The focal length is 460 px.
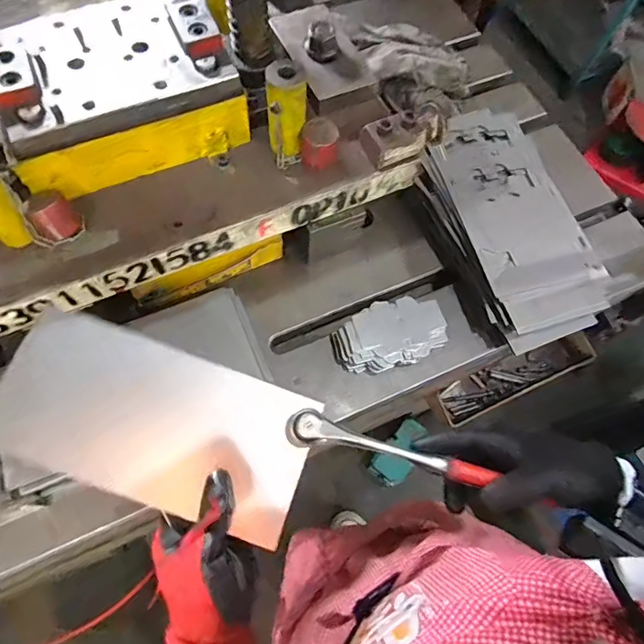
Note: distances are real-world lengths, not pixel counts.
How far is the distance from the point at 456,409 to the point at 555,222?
0.37 metres

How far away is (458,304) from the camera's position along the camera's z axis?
616mm

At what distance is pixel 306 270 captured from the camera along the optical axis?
0.61 meters

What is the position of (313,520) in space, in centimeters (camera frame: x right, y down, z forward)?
(-2.4, 56.2, 132.0)

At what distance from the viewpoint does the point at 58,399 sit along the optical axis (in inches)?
13.60

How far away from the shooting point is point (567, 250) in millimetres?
585

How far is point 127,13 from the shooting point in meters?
0.48

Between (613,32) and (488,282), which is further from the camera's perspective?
(613,32)

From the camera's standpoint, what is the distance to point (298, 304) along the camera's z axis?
0.61m

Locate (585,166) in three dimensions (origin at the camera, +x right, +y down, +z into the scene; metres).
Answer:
(0.412, -0.243, 0.729)

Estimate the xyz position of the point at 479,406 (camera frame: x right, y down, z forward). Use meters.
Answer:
(0.281, 0.151, 0.837)

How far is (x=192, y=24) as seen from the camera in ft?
1.52

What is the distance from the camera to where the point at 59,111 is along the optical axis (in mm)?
419

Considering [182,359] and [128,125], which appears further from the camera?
[128,125]

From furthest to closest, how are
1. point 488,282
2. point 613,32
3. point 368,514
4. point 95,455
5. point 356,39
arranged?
point 613,32, point 368,514, point 356,39, point 488,282, point 95,455

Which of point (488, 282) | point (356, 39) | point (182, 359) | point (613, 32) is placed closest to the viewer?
point (182, 359)

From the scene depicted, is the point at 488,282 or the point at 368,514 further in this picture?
the point at 368,514

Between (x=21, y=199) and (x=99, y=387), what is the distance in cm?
22.4

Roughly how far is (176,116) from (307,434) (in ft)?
1.13

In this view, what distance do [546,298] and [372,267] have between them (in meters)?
0.22

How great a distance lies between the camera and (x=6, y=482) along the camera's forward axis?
42.9cm

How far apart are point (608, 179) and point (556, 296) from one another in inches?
25.98

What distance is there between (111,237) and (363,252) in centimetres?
31.6
